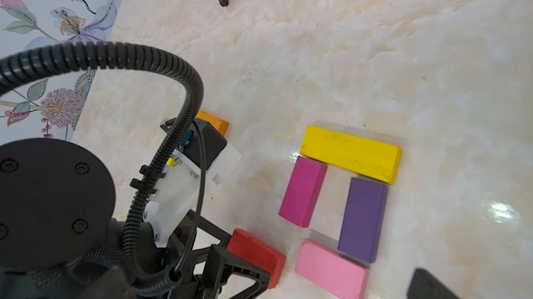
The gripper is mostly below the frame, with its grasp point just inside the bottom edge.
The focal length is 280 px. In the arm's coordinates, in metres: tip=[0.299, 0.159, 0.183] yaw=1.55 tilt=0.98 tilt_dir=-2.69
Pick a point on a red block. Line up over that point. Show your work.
Red block: pixel (245, 246)
Where the gripper would land: (392, 265)
Error right in the picture ≈ -0.139 m
Error up in the picture ≈ 0.013 m
Picture right, in the arm's axes = (cos(yaw), sin(yaw)) = (cos(1.55), sin(1.55)) = (0.021, 1.000)
Picture up, in the arm's axes = (-sin(yaw), cos(yaw)) = (-1.000, 0.021)
Move = error right · picture right + error up · picture up = -0.139 · (0.021, 1.000) + 0.013 · (-1.000, 0.021) = (-0.016, -0.139) m
Target = tip + move = (0.299, 0.159) + (-0.016, -0.139) = (0.283, 0.020) m
Distance to move = √((-0.016)² + (-0.139)²) = 0.140 m
Already lined up (within 0.02 m)? 0.140 ≥ 0.02, so no
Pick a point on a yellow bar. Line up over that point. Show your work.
Yellow bar: pixel (368, 157)
Where the gripper would land: (392, 265)
Error right in the picture ≈ -0.005 m
Error up in the picture ≈ 0.083 m
Picture right, in the arm's axes = (cos(yaw), sin(yaw)) = (cos(1.55), sin(1.55)) = (0.021, 1.000)
Picture up, in the arm's axes = (-sin(yaw), cos(yaw)) = (-1.000, 0.021)
Move = error right · picture right + error up · picture up = -0.005 · (0.021, 1.000) + 0.083 · (-1.000, 0.021) = (-0.083, -0.003) m
Target = tip + move = (0.299, 0.159) + (-0.083, -0.003) = (0.216, 0.156) m
Distance to move = √((-0.083)² + (-0.003)²) = 0.083 m
Already lined up (within 0.02 m)? 0.083 ≥ 0.02, so no
